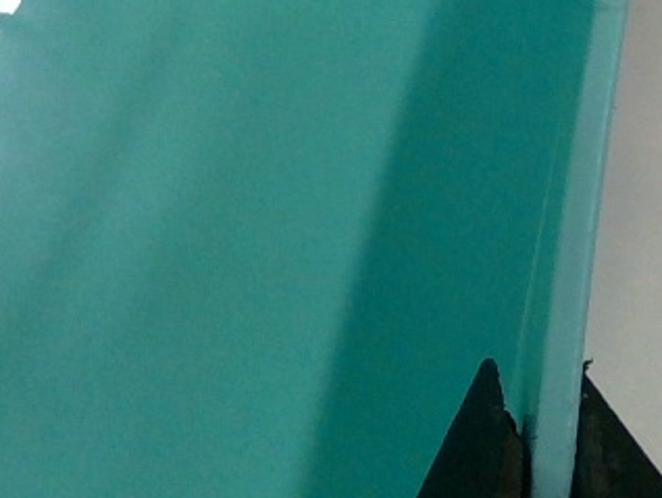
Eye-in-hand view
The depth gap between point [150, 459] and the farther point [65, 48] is 41 mm.
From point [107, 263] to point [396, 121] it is 78 mm.
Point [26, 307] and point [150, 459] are 49 mm apart.
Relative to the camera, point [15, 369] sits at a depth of 207 mm.
